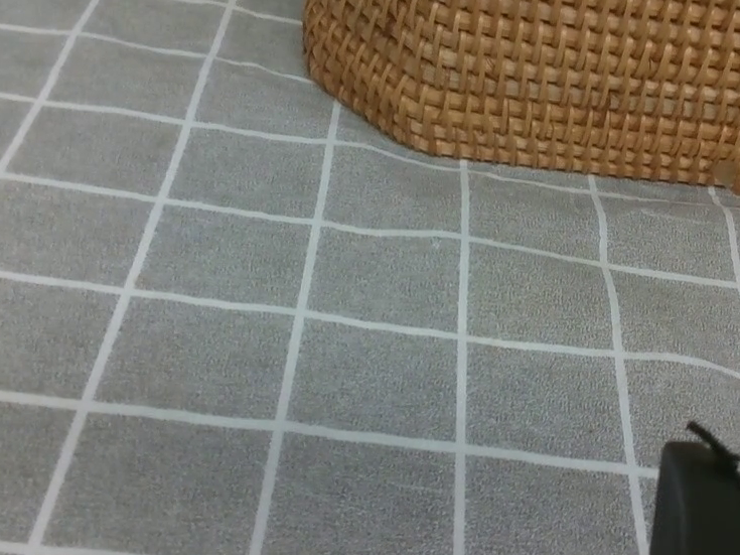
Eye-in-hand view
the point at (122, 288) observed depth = 10.7in.
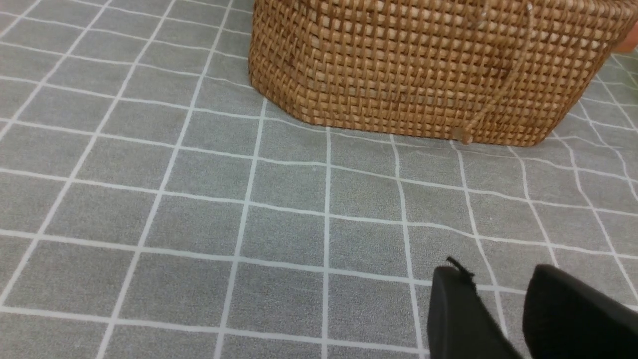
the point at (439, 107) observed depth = 12.8in.
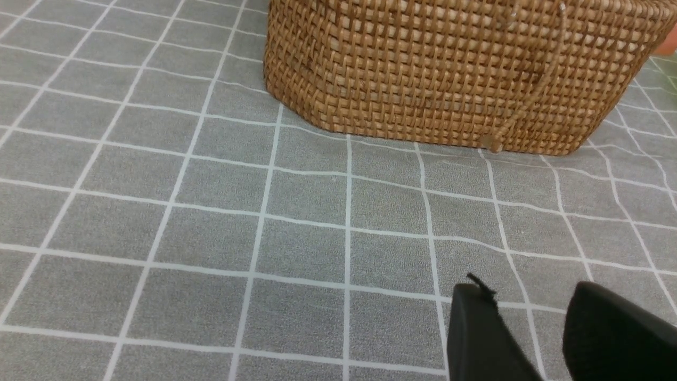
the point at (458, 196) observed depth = 12.3in.
